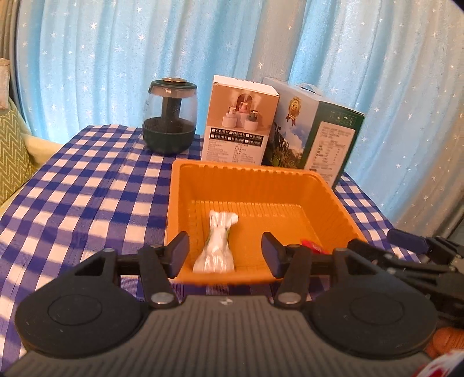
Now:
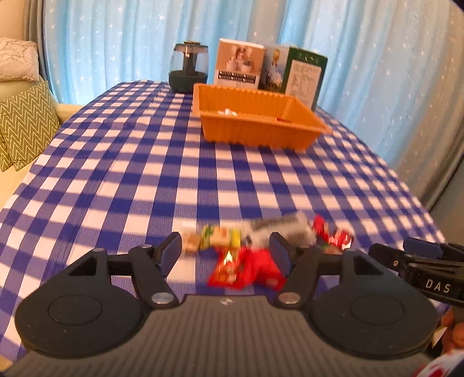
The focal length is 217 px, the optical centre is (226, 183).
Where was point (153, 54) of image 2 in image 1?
[131, 85]
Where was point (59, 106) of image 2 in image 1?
[30, 140]
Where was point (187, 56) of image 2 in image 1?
[167, 102]
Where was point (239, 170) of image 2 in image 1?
hidden
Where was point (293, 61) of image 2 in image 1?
[322, 123]
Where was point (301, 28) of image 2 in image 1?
[316, 58]
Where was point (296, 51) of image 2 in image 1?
[328, 108]
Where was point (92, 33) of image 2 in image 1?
[64, 54]
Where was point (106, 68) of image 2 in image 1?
[78, 99]
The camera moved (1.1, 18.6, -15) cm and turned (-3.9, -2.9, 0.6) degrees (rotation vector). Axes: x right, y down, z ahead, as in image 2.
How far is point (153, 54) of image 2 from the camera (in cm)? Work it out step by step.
Same point in image 1: (131, 85)
Lens distortion: too large to triangulate
Depth by eye ≈ 84.0 cm
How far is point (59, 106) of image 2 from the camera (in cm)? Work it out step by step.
Same point in image 1: (30, 140)
Lens distortion: too large to triangulate
Depth by eye ≈ 92.5 cm
